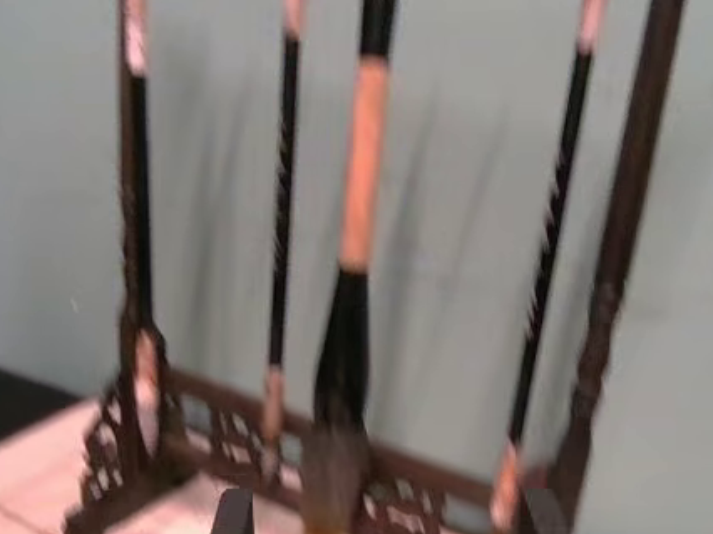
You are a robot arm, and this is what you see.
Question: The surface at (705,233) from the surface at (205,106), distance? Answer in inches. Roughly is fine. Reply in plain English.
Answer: The direct distance between the surface at (705,233) and the surface at (205,106) works out to 13 in.

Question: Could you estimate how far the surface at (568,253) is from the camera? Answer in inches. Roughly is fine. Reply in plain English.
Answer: Seen from the camera, the surface at (568,253) lies at a depth of 15 in.

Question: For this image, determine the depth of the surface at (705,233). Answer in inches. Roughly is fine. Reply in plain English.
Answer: The depth at the surface at (705,233) is 14 in.

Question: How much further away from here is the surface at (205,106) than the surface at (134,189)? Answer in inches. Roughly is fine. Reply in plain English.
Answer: The front-to-back separation from the surface at (134,189) back to the surface at (205,106) is 5 in.

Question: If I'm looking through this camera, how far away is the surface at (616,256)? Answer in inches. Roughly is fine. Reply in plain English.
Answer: The estimated depth of the surface at (616,256) from the camera is 10 in.

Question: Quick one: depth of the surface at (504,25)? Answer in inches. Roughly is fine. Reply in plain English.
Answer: Looking through the camera, the surface at (504,25) is about 15 in away.

